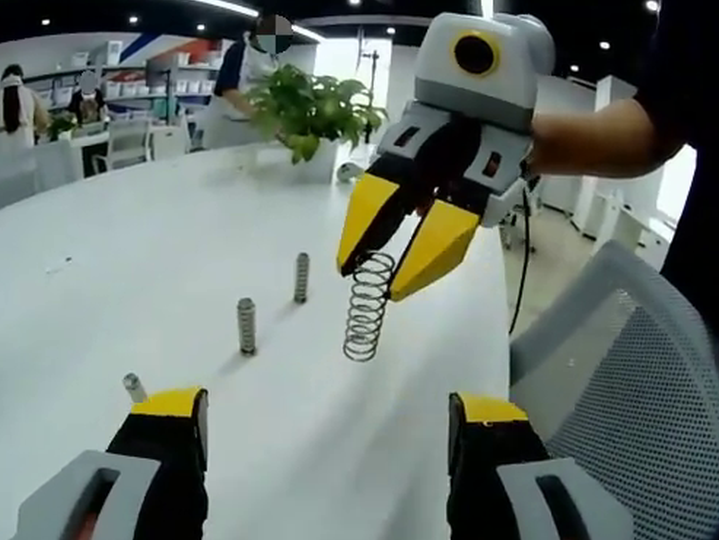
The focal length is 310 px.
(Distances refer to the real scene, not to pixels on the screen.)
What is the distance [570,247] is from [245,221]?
4320 mm

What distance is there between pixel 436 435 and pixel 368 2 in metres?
5.42

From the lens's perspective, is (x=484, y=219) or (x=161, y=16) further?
(x=161, y=16)

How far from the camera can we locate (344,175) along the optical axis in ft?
2.88

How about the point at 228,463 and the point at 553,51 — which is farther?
the point at 228,463

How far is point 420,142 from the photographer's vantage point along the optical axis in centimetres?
15.4

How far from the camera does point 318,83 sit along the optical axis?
71.6cm

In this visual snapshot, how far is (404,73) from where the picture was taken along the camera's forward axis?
450.6cm

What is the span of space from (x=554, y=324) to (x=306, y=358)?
26.3 cm

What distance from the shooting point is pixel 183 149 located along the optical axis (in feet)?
8.53

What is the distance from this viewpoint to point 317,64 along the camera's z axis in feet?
15.61

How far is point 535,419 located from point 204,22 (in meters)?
6.05

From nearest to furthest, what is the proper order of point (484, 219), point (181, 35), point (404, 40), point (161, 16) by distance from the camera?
1. point (484, 219)
2. point (161, 16)
3. point (181, 35)
4. point (404, 40)

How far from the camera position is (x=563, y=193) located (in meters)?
4.47

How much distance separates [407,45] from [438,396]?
226.05 inches

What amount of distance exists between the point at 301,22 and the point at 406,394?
6.15 meters

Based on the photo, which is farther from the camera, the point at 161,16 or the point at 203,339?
the point at 161,16

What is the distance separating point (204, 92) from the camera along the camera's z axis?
3.99 meters

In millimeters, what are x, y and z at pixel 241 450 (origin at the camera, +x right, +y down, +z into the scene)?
(-79, 126, 176)

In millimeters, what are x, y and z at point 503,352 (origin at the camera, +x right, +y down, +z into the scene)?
(159, 92, 306)

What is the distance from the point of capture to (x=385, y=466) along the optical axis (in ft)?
0.60

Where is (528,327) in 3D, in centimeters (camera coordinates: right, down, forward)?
(20.0, 7.0, 32.1)

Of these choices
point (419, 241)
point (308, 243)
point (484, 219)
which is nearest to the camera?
point (419, 241)
